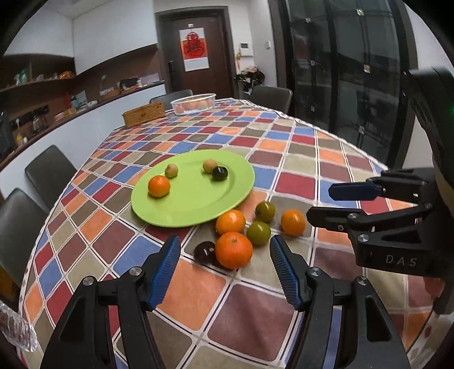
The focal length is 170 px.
Prompt: Could you tell me the width of the dark fruit at (204, 253)? Reply in plain English.
Response: To fit around the dark fruit at (204, 253), the fingers should spread 2.3cm.

Prompt: I'd like to know the distance between the white basket at (197, 103) and the wicker box at (147, 113). Reply in plain English.
Response: The white basket at (197, 103) and the wicker box at (147, 113) are 30.7cm apart.

Prompt: Measure the straight-line distance from the dark fruit at (204, 253) to the green plate at (197, 199). Reply in plain English.
Response: Measured in 3D, the distance from the dark fruit at (204, 253) to the green plate at (197, 199) is 11.6cm.

